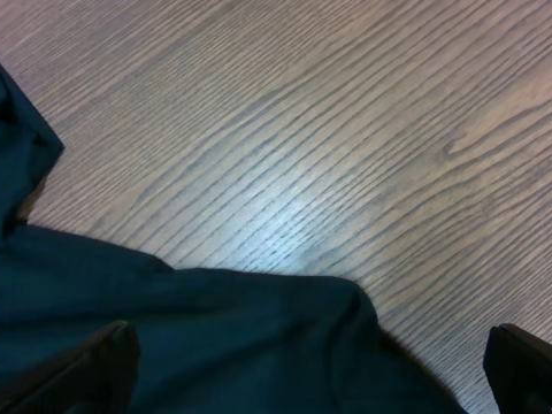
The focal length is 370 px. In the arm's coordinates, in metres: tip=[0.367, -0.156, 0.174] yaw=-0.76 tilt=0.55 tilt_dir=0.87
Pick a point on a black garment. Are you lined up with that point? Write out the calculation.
Black garment: pixel (265, 344)
Going straight down, the gripper lands at: (321, 283)
Offset right in the picture: about -0.040 m
Offset up in the picture: about -0.042 m
Picture right, in the arm's axes = (cos(yaw), sin(yaw)) = (cos(-0.76), sin(-0.76)) = (0.725, -0.689)
Picture up, in the arm's axes = (-sin(yaw), cos(yaw)) = (0.689, 0.725)
Move = offset right * picture right + offset up * picture up = -0.040 * (0.725, -0.689) + (-0.042) * (0.689, 0.725) = (-0.058, -0.003) m
Target = tip + move = (0.367, -0.156) + (-0.058, -0.003) = (0.309, -0.159) m
Distance to move = sqrt((-0.058)^2 + (-0.003)^2) = 0.058 m
Lined up (within 0.02 m)? 0.058 >= 0.02, so no
